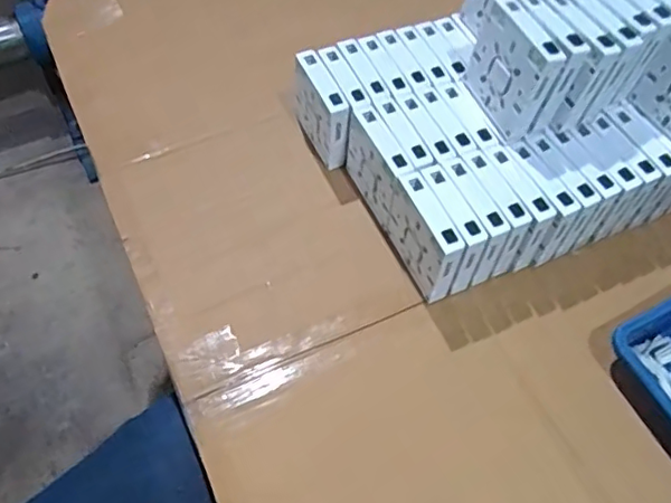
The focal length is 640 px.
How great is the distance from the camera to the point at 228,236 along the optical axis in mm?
633

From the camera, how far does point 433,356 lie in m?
0.553

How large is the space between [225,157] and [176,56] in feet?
0.562

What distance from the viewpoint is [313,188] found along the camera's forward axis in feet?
2.153

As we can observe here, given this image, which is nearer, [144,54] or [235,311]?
[235,311]

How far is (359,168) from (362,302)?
136 mm

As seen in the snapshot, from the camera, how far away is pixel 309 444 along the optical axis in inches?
20.24

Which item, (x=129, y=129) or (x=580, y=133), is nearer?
(x=580, y=133)

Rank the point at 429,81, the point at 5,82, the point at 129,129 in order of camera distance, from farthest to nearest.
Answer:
the point at 5,82, the point at 129,129, the point at 429,81

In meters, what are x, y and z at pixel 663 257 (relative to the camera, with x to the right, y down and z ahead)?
(0.309, 0.006, 0.607)

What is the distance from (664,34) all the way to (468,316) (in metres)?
0.289

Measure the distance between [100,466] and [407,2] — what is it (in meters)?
0.690

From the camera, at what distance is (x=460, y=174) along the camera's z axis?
1.820 feet

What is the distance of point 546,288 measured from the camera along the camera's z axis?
1.932 ft

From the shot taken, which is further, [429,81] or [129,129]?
[129,129]

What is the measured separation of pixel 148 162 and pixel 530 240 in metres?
0.390

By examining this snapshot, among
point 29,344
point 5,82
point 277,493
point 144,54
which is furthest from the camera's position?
point 5,82

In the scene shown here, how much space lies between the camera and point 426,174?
554 millimetres

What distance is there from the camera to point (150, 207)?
64.2cm

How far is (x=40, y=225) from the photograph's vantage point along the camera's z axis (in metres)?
1.488

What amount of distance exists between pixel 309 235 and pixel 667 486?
14.40 inches

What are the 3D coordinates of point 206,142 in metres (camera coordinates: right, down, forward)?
(-0.140, -0.118, 0.687)

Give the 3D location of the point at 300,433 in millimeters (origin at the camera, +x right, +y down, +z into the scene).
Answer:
(-29, 148, 518)
